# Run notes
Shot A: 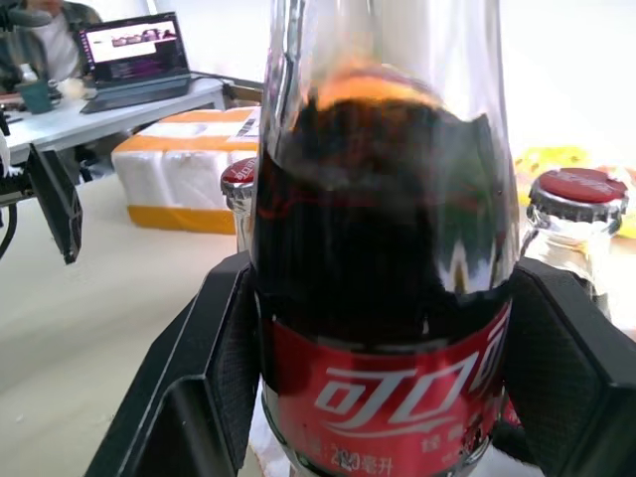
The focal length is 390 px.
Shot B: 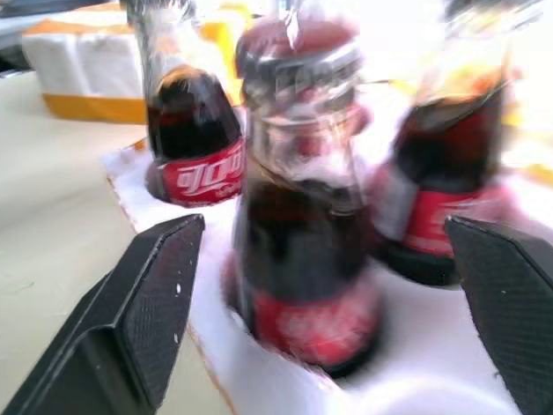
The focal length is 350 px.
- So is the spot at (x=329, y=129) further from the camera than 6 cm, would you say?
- Yes
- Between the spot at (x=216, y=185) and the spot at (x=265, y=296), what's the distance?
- 7.6 cm
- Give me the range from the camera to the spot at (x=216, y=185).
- 16.9 cm
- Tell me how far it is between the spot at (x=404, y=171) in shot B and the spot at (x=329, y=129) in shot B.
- 6.4 cm
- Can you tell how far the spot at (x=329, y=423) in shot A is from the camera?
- 6.6 cm
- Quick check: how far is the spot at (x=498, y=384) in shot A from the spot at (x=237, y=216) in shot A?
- 14.6 cm
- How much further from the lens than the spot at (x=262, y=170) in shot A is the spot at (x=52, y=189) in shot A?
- 11.4 cm
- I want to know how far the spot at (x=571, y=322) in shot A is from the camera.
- 6.2 cm
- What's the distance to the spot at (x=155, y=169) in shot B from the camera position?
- 17.6 cm
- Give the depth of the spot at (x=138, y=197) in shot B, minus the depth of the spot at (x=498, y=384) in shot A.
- 9.4 cm
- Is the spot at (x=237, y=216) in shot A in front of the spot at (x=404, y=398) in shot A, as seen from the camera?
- No
